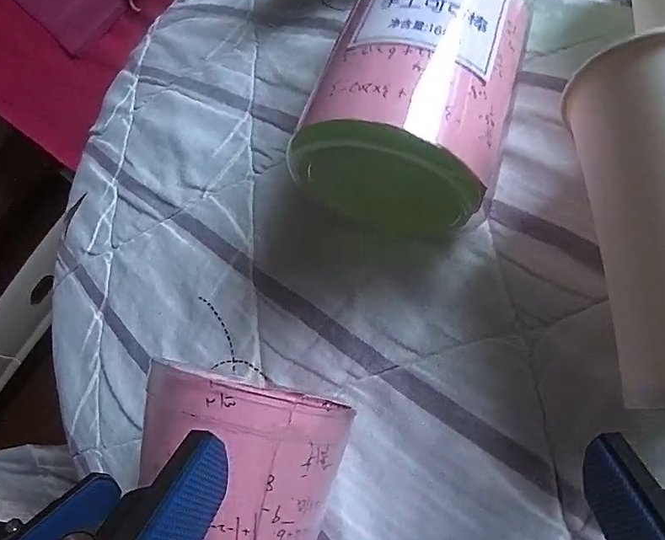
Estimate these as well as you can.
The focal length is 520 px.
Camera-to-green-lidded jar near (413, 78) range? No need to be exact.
Roughly 0.14 m
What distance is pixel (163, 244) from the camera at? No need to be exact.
Roughly 0.25 m
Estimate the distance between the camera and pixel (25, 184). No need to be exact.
Roughly 1.08 m
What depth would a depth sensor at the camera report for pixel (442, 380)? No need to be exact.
Roughly 0.16 m
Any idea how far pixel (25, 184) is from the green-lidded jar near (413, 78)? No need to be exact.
Roughly 1.22 m
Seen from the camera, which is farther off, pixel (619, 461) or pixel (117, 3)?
Pixel (117, 3)
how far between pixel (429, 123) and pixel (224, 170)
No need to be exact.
Roughly 0.14 m
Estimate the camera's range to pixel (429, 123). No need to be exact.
Roughly 0.14 m
